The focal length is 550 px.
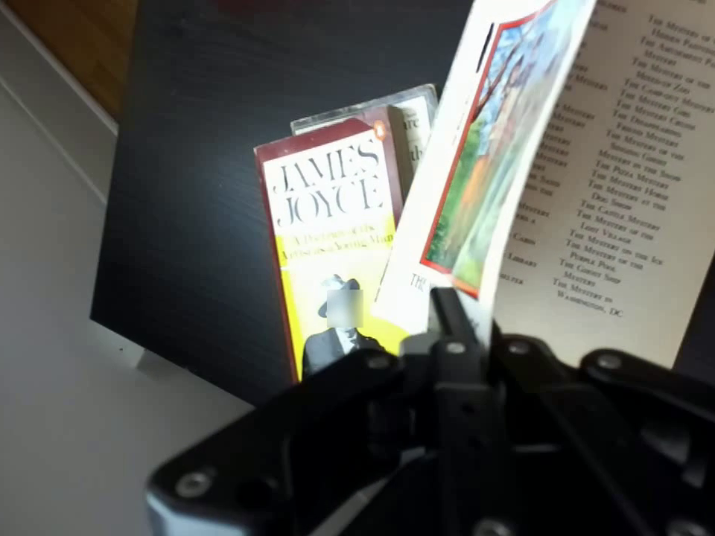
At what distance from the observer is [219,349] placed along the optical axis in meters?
0.432

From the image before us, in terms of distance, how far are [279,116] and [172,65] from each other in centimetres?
11.1

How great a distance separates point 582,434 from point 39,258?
28.45 inches

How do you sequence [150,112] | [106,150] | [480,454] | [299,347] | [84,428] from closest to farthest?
1. [480,454]
2. [299,347]
3. [150,112]
4. [84,428]
5. [106,150]

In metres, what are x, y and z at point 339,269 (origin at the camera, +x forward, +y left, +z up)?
(0.344, 0.011, -0.001)

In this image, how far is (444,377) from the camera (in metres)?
0.113

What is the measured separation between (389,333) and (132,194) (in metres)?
0.265

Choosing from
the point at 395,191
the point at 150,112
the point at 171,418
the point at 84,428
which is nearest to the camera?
the point at 395,191

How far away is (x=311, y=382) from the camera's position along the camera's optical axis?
0.374 feet

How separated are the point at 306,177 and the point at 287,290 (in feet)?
0.249

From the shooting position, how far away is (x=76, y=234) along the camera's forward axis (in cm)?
75.0

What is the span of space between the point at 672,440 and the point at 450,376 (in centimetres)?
4.4

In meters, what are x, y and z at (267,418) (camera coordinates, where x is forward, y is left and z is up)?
(0.102, 0.017, -0.028)

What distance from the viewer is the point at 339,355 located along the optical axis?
0.349 m

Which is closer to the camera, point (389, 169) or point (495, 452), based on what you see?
point (495, 452)

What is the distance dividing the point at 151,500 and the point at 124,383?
22.86 inches

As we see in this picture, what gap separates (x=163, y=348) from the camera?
1.504 ft

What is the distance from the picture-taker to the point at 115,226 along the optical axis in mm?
473

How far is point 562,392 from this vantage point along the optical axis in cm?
10.4

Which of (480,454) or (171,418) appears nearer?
(480,454)

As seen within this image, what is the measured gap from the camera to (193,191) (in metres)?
0.431

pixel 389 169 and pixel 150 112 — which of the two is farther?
pixel 150 112

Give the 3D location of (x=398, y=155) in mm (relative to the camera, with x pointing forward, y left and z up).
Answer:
(322, -24, 66)
